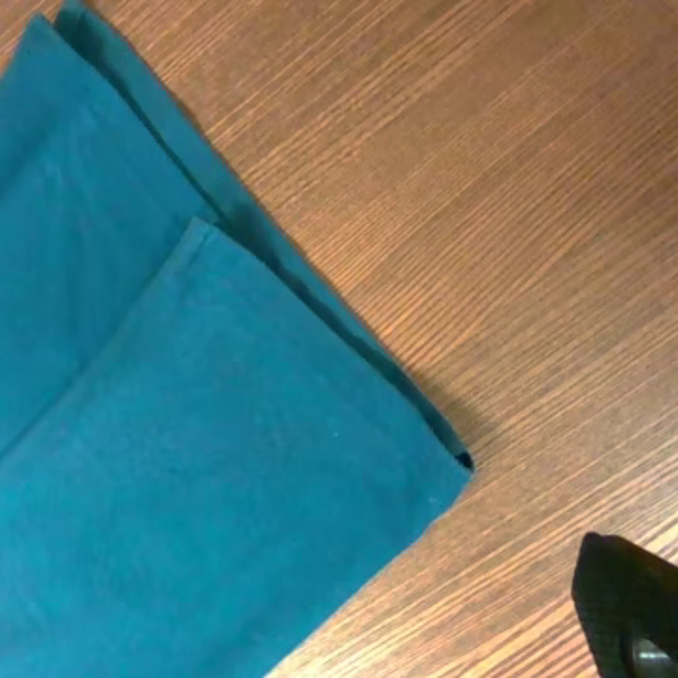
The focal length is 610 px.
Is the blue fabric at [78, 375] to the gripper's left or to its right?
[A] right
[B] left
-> [B]
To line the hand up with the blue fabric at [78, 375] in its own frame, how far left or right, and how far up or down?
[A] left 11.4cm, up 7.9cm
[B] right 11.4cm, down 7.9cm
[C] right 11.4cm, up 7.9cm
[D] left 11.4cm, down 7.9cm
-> [D]
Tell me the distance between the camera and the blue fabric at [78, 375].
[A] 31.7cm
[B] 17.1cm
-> [A]
